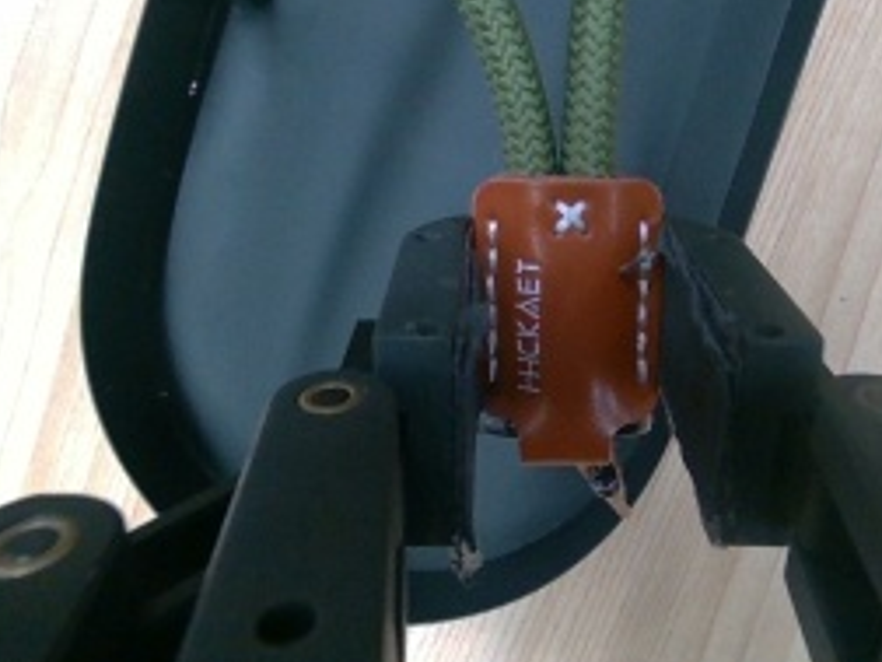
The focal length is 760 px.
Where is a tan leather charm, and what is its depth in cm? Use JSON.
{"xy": [565, 232], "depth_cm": 10.0}
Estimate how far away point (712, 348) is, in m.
0.084
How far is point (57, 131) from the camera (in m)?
0.217
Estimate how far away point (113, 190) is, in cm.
18.9
